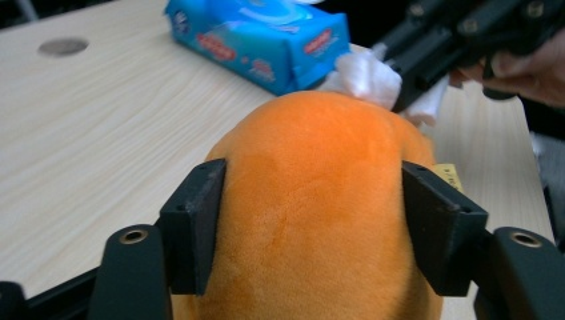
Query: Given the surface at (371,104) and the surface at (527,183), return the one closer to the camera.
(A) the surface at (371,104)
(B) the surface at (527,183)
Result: (A)
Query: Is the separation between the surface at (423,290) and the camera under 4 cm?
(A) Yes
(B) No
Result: (B)
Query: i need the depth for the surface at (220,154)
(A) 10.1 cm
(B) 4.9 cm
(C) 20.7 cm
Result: (A)
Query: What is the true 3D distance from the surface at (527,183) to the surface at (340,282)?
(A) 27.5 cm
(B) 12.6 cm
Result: (A)
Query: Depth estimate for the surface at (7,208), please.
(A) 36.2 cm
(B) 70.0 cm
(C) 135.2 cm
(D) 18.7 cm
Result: (D)
